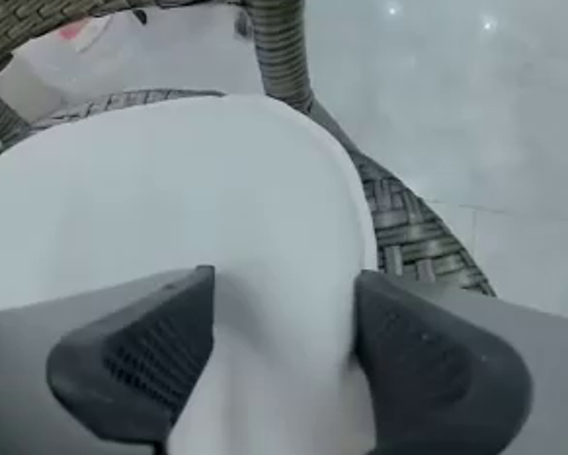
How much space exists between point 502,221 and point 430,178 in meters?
0.15

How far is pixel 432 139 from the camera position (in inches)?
19.36

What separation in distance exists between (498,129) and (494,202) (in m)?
0.15

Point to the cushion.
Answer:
(162,211)

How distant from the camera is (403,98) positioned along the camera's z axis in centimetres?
51.0

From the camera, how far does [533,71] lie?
47.0 cm

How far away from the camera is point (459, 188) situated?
476 mm

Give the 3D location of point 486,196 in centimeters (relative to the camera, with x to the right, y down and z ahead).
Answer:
(35.8, -3.5, 46.7)

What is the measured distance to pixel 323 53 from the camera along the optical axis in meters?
0.55

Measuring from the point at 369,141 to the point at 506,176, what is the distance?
0.27 metres

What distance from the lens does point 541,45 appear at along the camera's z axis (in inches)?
18.54

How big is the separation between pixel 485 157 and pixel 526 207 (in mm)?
120

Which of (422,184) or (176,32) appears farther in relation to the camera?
(176,32)

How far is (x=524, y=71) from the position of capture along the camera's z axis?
0.47 metres

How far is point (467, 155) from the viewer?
0.48 m

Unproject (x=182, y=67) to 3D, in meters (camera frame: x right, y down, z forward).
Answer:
(-0.234, -0.346, 0.570)
